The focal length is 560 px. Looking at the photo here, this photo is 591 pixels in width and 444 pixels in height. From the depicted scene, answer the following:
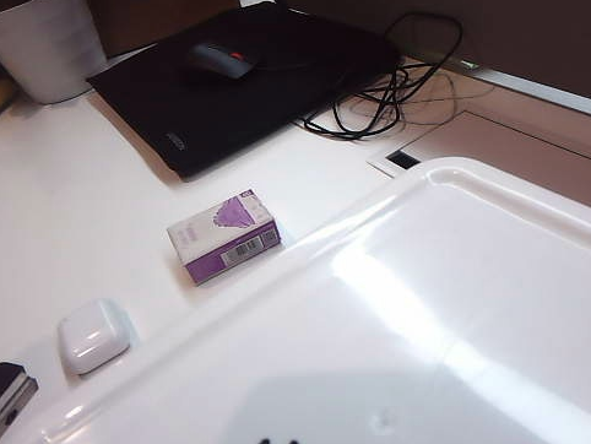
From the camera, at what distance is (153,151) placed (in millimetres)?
622

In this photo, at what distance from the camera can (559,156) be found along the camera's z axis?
419mm

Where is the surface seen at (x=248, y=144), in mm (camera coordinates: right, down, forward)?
(-47, -78, 566)

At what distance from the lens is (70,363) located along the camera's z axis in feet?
1.236

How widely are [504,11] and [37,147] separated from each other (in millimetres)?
560

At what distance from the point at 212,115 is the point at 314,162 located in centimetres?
14.1

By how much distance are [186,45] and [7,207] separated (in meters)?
0.320

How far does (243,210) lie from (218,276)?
5.4 centimetres

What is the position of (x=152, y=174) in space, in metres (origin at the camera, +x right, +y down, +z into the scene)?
(-0.144, -0.047, 0.580)

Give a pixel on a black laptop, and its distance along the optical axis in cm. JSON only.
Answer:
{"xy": [240, 91], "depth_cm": 61.8}

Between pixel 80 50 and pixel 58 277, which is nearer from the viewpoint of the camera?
pixel 58 277

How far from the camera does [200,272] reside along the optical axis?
1.362ft

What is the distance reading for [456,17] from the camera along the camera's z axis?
0.503 m

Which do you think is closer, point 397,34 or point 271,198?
point 271,198

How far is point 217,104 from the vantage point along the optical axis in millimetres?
609

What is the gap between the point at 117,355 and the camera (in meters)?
0.384

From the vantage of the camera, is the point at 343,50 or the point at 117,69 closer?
the point at 343,50

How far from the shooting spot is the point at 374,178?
46.6 centimetres
